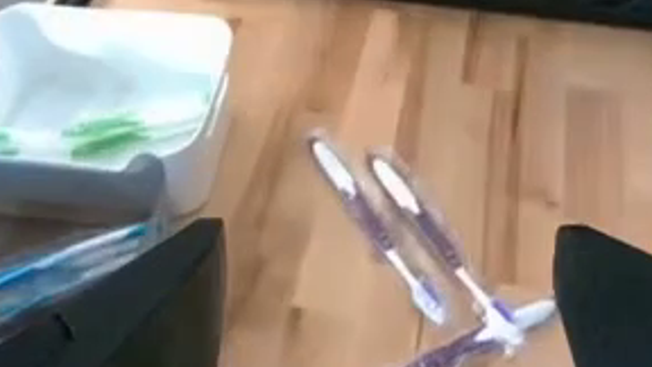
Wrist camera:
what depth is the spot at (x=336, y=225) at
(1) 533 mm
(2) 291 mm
(1)
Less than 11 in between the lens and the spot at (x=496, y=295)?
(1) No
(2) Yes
(1)
